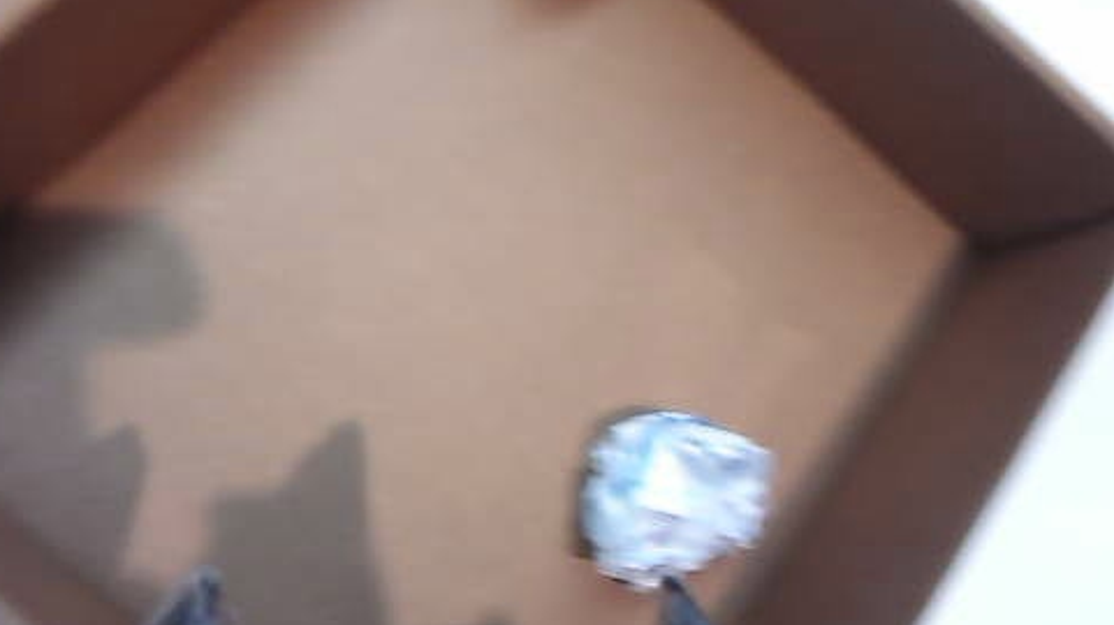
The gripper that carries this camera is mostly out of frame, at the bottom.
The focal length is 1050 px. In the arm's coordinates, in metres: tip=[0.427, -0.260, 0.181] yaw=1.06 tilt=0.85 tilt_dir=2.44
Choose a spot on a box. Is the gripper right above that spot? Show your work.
Box: pixel (258, 251)
Going straight down, the gripper lands at: (354, 574)
Offset right in the picture ~ -0.028 m
Offset up in the picture ~ 0.069 m
Picture right, in the arm's axes = (cos(yaw), sin(yaw)) = (cos(1.06), sin(1.06)) = (0.489, 0.872)
Picture up, in the arm's axes = (-sin(yaw), cos(yaw)) = (-0.872, 0.489)
Move = offset right * picture right + offset up * picture up = -0.028 * (0.489, 0.872) + 0.069 * (-0.872, 0.489) = (-0.074, 0.009) m
Target = tip + move = (0.427, -0.260) + (-0.074, 0.009) = (0.353, -0.251) m
Length of the move = sqrt((-0.074)**2 + 0.009**2) = 0.075 m
Lined up (within 0.02 m)? 0.075 >= 0.02, so no
